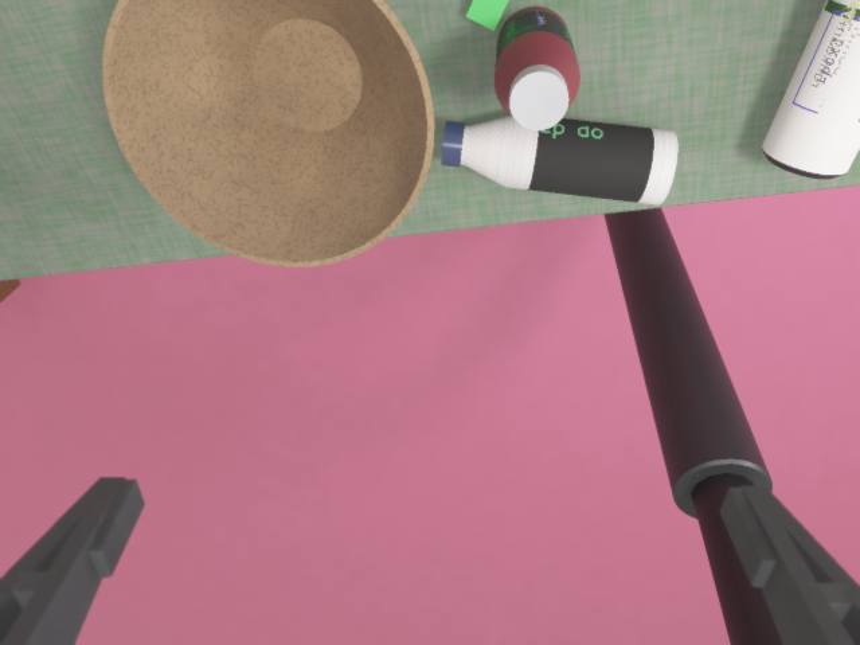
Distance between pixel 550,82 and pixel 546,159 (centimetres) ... 9.6
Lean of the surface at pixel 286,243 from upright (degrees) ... 23
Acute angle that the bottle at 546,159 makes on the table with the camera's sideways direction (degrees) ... 5
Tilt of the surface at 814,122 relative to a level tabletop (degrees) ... 34
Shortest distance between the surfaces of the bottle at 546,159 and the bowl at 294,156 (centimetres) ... 3.1
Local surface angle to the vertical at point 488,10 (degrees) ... 90
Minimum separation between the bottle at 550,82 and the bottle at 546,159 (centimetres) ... 1.5
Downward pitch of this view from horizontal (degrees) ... 54
